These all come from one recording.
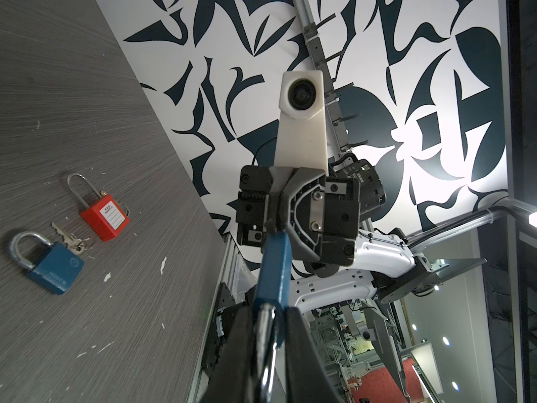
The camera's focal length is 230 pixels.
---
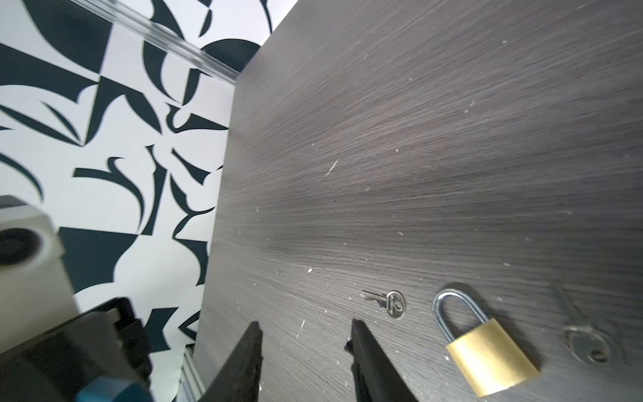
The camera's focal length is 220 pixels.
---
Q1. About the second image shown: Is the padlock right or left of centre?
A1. right

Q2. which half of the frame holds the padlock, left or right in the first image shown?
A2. left

